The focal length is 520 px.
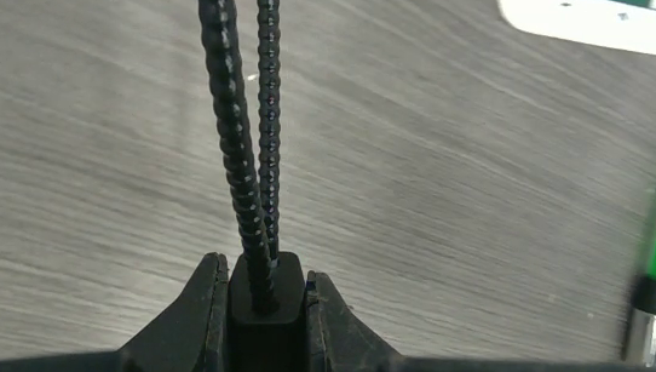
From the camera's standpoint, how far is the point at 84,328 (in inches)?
7.71

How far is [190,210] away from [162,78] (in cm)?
5.2

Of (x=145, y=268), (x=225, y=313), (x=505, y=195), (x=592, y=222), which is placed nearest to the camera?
(x=225, y=313)

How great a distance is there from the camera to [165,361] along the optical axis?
7.5cm

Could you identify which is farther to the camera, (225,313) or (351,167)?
(351,167)

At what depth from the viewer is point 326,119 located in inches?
8.80

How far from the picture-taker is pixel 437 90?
9.56 inches

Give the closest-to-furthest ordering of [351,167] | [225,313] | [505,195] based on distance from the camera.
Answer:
[225,313], [351,167], [505,195]

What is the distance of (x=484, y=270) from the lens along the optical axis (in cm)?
27.2

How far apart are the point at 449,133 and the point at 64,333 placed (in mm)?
187

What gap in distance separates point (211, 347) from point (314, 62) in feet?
0.51

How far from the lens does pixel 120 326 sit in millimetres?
201

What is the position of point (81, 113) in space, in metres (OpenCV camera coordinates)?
(-0.089, -0.026, 0.185)

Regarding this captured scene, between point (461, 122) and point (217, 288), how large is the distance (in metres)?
0.17

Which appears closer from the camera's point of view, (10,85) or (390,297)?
(10,85)

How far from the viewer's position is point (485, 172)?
0.26 metres

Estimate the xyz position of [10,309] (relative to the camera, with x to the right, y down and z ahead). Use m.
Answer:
(-0.119, 0.046, 0.184)

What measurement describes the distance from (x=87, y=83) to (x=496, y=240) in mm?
203

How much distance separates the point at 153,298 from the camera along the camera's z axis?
0.672ft

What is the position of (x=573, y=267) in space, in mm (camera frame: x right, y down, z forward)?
(134, 45, 296)

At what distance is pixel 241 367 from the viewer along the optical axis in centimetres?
11.0

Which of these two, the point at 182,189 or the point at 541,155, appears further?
the point at 541,155

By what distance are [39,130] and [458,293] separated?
0.668ft
